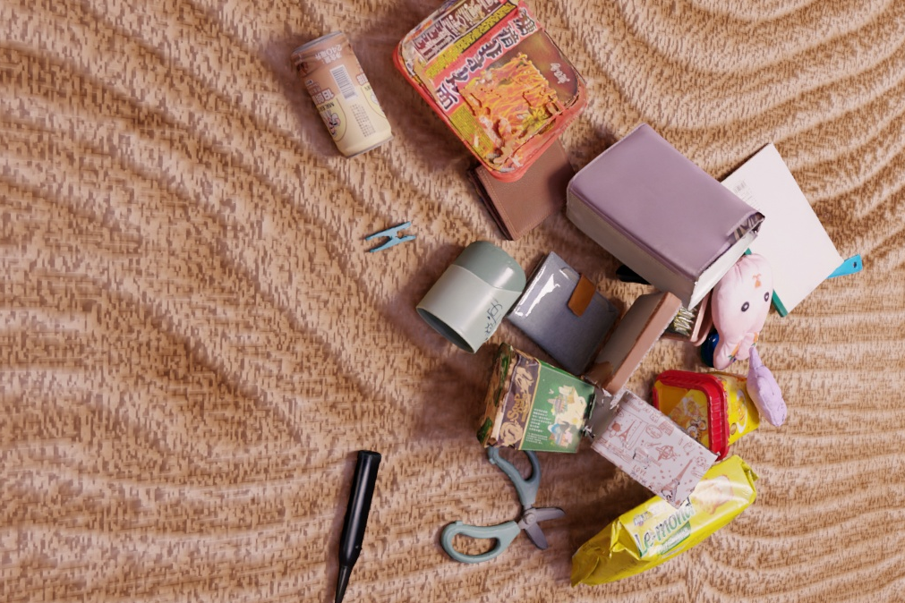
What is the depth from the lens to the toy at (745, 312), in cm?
110.3
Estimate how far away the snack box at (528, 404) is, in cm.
93.9
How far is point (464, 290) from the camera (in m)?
0.887
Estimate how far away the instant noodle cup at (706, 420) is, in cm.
110.8
